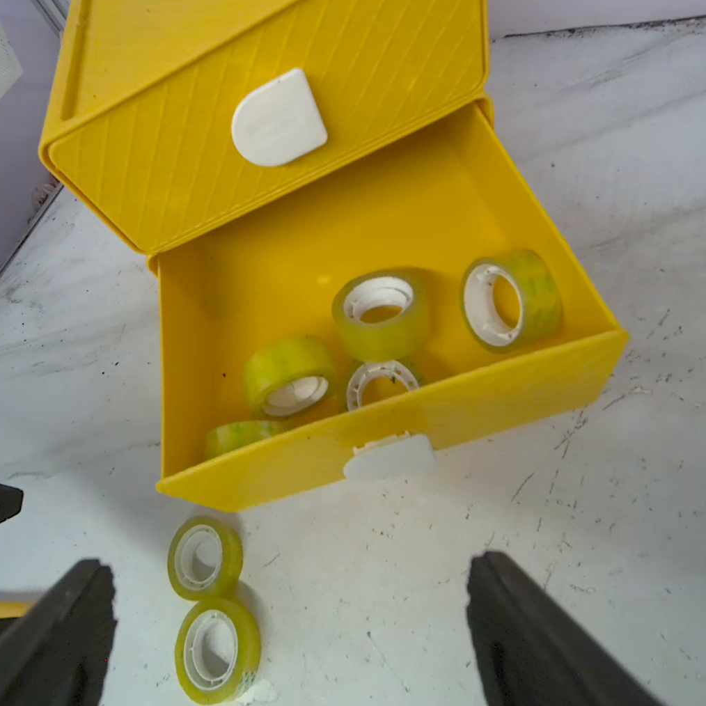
The width of the yellow-green tape roll seen at (217, 654) is 5 cm.
Measured from the camera, the yellow-green tape roll seen at (217, 654) is 28 cm away.
